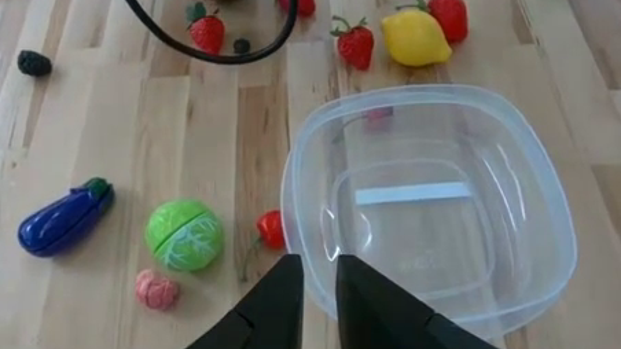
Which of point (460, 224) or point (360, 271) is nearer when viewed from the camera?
point (360, 271)

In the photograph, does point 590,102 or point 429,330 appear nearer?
point 429,330

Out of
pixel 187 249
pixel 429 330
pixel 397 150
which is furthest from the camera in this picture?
pixel 397 150

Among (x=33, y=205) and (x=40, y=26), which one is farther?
(x=40, y=26)

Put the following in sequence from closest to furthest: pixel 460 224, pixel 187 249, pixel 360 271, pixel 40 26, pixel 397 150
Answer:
pixel 360 271
pixel 187 249
pixel 460 224
pixel 397 150
pixel 40 26

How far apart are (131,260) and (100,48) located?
0.718 feet

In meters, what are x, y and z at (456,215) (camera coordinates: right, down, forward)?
(0.105, 0.030, 0.324)

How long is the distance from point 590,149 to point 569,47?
0.340ft

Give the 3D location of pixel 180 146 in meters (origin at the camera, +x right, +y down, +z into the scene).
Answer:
(-0.106, -0.023, 0.359)

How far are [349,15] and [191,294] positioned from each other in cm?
28.7

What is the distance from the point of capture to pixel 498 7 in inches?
16.72

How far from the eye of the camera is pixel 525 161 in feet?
1.131

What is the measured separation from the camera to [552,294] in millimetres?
295

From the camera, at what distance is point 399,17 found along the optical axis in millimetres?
384

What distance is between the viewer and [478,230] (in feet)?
1.045

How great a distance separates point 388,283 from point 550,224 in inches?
10.93

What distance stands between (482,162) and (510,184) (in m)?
0.025

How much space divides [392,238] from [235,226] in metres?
0.113

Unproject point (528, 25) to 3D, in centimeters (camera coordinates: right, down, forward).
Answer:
(19.4, -13.2, 41.4)

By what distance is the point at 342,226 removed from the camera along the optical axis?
32.2 centimetres

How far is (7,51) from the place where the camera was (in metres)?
0.417

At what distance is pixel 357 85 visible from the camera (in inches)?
15.11

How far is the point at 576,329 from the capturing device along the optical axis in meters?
0.284
